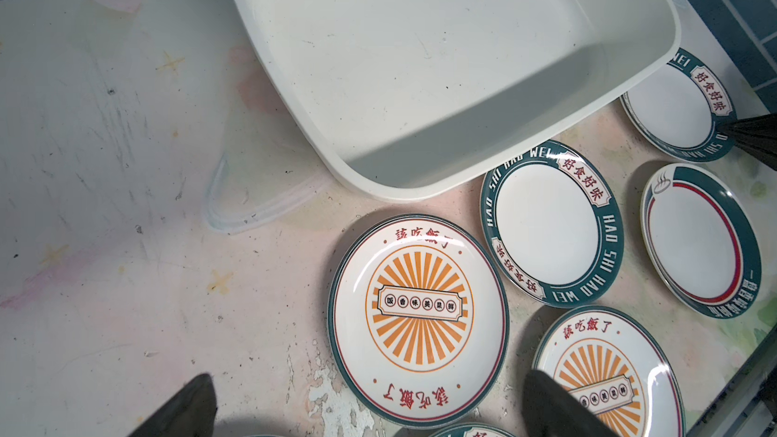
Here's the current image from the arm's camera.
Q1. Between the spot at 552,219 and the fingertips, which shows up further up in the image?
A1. The spot at 552,219.

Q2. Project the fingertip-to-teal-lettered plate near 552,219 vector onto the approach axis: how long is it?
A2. 25.4 centimetres.

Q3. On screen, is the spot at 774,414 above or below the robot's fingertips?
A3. Below.

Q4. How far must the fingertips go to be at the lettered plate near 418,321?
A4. 22.7 centimetres.

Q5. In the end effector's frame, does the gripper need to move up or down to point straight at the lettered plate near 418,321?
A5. Down.

